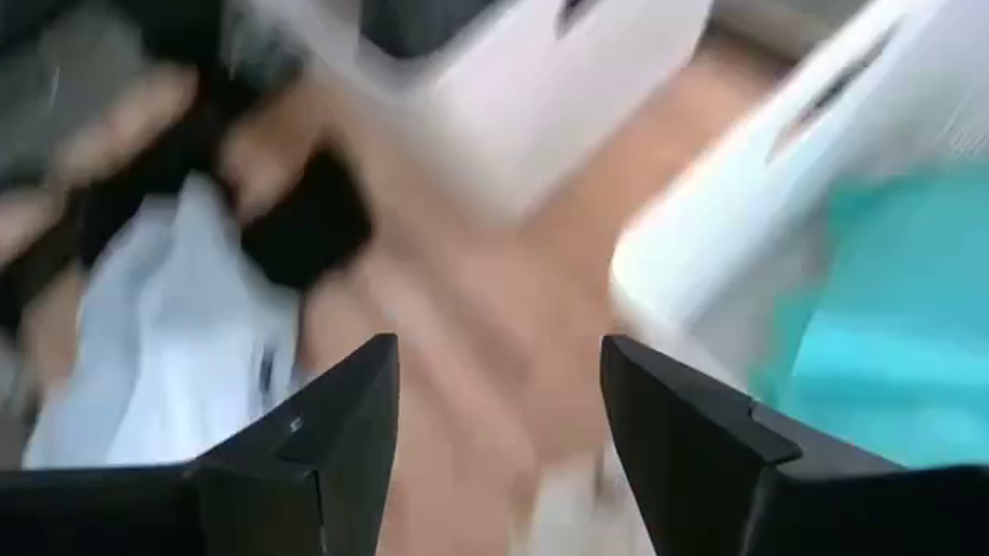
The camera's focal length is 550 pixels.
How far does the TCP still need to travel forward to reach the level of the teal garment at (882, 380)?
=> Approx. 13.8 centimeters.
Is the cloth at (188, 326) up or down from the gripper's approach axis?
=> Move the gripper down.
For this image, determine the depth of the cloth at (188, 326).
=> 47.0 centimeters.
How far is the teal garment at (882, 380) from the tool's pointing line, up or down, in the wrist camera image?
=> Moving 9.4 centimeters down aligns it.
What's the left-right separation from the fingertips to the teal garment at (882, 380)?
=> Close to 20.1 centimeters right.
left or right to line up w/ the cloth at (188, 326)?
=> The answer is left.
